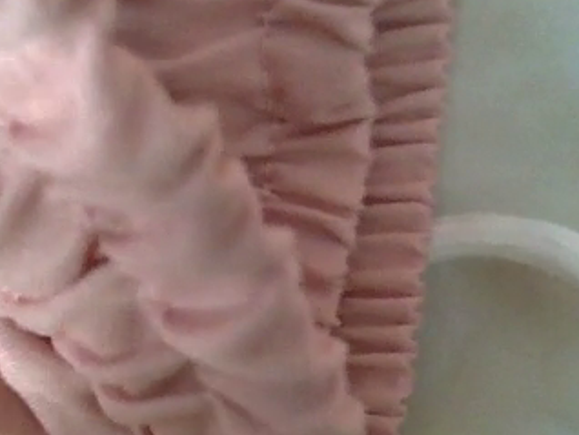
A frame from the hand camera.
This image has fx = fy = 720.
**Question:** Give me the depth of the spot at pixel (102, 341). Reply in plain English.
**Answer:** It's about 2.7 inches away.

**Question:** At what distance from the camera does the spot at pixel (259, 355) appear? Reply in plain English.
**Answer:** I'd say 2.5 inches.

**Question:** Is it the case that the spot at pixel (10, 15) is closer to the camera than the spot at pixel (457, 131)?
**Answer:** yes

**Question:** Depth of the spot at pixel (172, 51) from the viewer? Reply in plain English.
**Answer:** 2.9 inches or so.

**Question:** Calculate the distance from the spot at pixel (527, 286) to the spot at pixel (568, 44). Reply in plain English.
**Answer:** Around 1.0 inches.

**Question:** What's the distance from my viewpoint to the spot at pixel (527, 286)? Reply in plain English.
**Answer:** 3.2 inches.

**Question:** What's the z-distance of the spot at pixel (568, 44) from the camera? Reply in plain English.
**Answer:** The depth is 3.1 inches.

